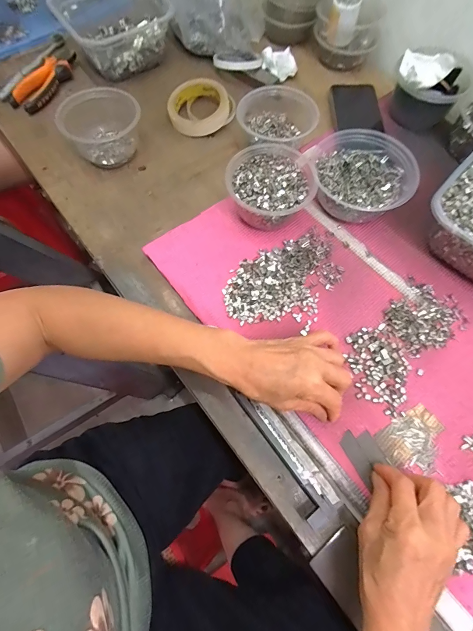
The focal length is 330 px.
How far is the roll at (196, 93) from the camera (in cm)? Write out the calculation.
Edge pixels: (166, 107), (231, 107)
Real size across the view ~ 10.7 cm
Apparent size = 231 - 166 = 65 px
Depth = focal length * real size / apparent size = 330 * 10.7 / 65 = 54.3 cm
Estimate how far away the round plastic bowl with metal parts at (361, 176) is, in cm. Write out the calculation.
Edge pixels: (314, 176), (420, 176)
Real size across the view ~ 14.8 cm
Apparent size = 420 - 314 = 106 px
Depth = focal length * real size / apparent size = 330 * 14.8 / 106 = 46.1 cm
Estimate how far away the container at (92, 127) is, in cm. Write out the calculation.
Edge pixels: (54, 118), (140, 118)
Real size across the view ~ 13.1 cm
Apparent size = 140 - 54 = 86 px
Depth = focal length * real size / apparent size = 330 * 13.1 / 86 = 50.3 cm
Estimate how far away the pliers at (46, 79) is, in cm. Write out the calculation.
Edge pixels: (16, 108), (73, 52)
Real size across the view ~ 13.6 cm
Apparent size = sqrt((73 - 16)**2 + (108 - 52)**2) = 80 px
Depth = focal length * real size / apparent size = 330 * 13.6 / 80 = 56.1 cm
